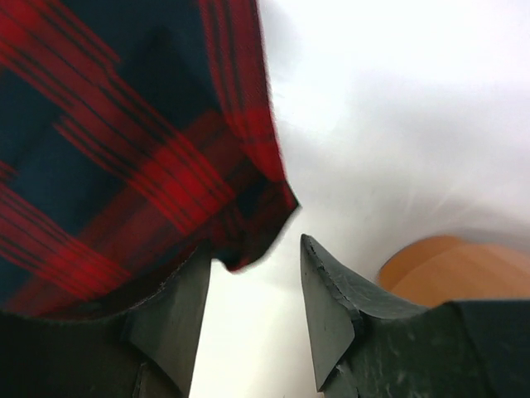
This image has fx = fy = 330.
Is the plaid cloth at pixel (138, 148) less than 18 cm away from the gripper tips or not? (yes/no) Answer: Yes.
